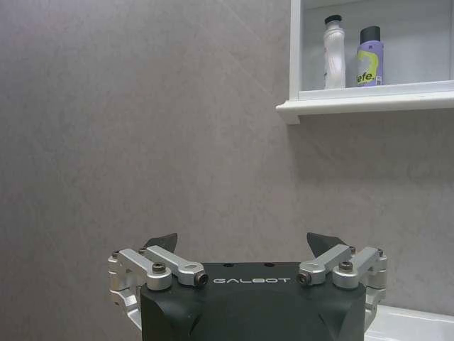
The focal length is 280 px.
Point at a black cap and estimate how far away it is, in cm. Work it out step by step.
Location: (369, 33)
Edges: (360, 35), (379, 35)
Span in the image = 379 - 360 = 19 px
Actual span ≈ 3.2 cm
Depth = focal length × actual span / span in the image = 280 × 3.2 / 19 = 47.2 cm
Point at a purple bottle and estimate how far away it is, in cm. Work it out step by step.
Location: (369, 56)
Edges: (357, 56), (382, 56)
Span in the image = 382 - 357 = 25 px
Actual span ≈ 4.3 cm
Depth = focal length × actual span / span in the image = 280 × 4.3 / 25 = 48.2 cm
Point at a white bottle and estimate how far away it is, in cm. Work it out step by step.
Location: (335, 35)
Edges: (333, 15), (335, 88)
Span in the image = √((335 - 333)² + (88 - 15)²) = 73 px
Actual span ≈ 13.8 cm
Depth = focal length × actual span / span in the image = 280 × 13.8 / 73 = 52.9 cm
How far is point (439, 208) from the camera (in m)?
0.513
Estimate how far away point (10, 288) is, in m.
0.916
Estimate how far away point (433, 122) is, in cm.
51.8
